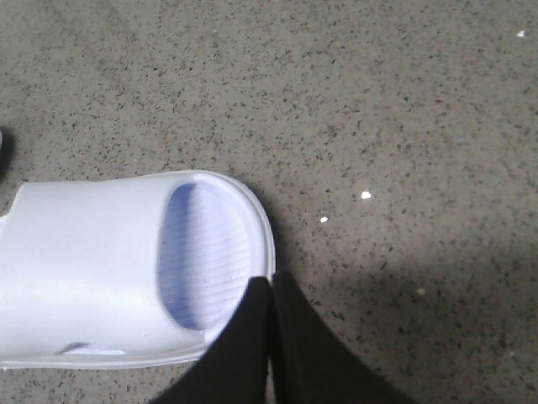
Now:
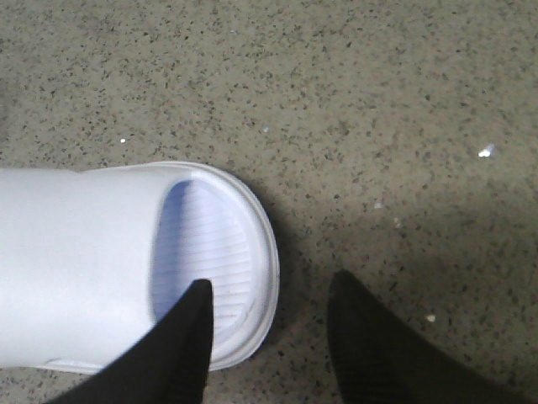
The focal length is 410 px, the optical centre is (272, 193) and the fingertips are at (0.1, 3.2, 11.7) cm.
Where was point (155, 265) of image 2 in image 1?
[163, 262]
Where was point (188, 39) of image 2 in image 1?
[192, 70]
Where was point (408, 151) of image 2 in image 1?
[391, 145]
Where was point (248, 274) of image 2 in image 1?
[247, 264]
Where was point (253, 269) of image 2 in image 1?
[252, 259]
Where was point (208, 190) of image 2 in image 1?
[211, 191]
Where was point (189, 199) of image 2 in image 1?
[194, 201]
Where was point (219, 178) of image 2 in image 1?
[221, 179]
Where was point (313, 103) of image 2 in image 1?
[303, 112]
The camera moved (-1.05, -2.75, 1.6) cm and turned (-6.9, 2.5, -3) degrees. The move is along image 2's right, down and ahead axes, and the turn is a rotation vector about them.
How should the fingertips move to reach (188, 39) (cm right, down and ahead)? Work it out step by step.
Same point in image 1: (192, 70)
Lens distortion: small
With the camera's turn undone = (192, 70) rotated by (6.9, -2.5, 3) degrees = (177, 8)
Shift in y = 8 - 39 = -31 px
Pixels from centre = 8 - 193 = -185 px
Depth = (focal length * move down - pixels from centre * move ahead) / shift = (410 * (-2.75) - (-185) * 1.6) / (-31) = (-1127.5 - (-296)) / (-31) = -831.5 / (-31) = 26.8 cm
Right of the camera ~ -5.4 cm
Down from the camera ~ -10.0 cm
From the fingertips = (right, down, depth) - fingertips = (-5.4, -10.0, 26.8) - (0.1, 3.2, 11.7) = (-5.5, -13.2, 15.1) cm
Between the fingers? no
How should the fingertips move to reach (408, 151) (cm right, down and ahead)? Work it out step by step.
Same point in image 1: (391, 145)
Lens distortion: small
With the camera's turn undone = (391, 145) rotated by (6.9, -2.5, 3) degrees = (378, 101)
Shift in y = 101 - 151 = -50 px
Pixels from centre = 101 - 193 = -92 px
Depth = (focal length * move down - pixels from centre * move ahead) / shift = (410 * (-2.75) - (-92) * 1.6) / (-50) = (-1127.5 - (-147.2)) / (-50) = -980.3 / (-50) = 19.6 cm
Right of the camera = (x - centre x) * depth / focal length = (408 - 272) * 19.6 / 410 = 6.5 cm
Down from the camera = (y - centre y) * depth / focal length = (151 - 193) * 19.6 / 410 = -2.0 cm
From the fingertips = (right, down, depth) - fingertips = (6.5, -2.0, 19.6) - (0.1, 3.2, 11.7) = (6.4, -5.2, 7.9) cm
Between the fingers? no
